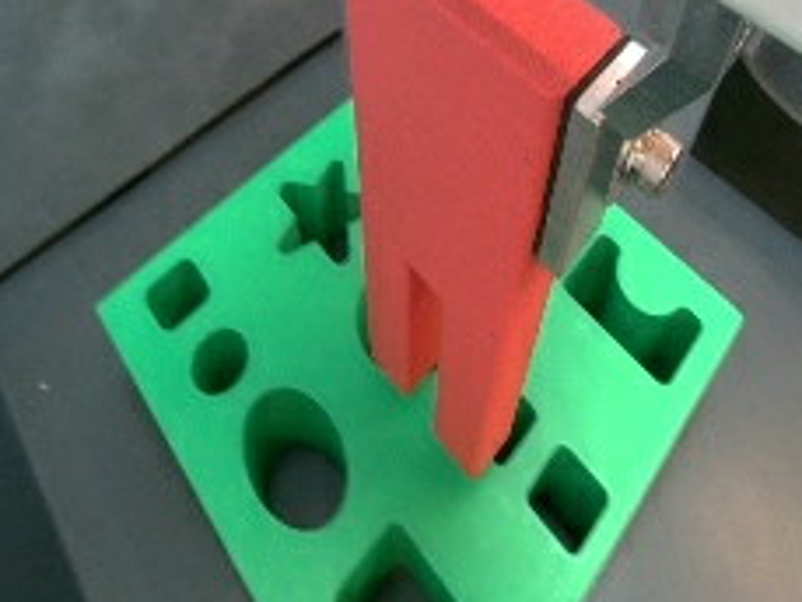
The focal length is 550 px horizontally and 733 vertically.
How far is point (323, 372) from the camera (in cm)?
25.7
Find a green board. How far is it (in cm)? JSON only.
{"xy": [243, 341], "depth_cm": 26.9}
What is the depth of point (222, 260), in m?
0.286
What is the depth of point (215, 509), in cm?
22.8
